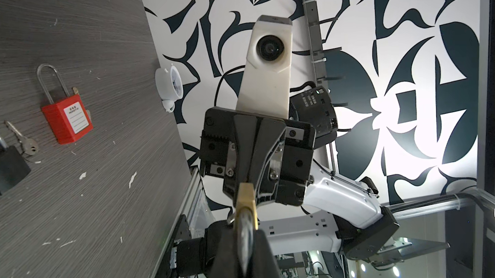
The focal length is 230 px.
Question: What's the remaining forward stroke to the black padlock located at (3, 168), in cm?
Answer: About 10.0 centimeters along the axis.

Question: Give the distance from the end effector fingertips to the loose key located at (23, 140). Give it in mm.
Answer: 259 millimeters, roughly.

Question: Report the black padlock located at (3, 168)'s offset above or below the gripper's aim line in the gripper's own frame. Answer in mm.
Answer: It's 43 millimeters down.

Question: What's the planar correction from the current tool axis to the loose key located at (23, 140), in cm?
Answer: Shift 21.6 centimeters left and 4.0 centimeters down.

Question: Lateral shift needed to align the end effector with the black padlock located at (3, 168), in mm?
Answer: Should be 204 millimeters left.

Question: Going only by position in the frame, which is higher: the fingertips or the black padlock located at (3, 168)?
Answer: In the frame, the black padlock located at (3, 168) appears higher than the fingertips.

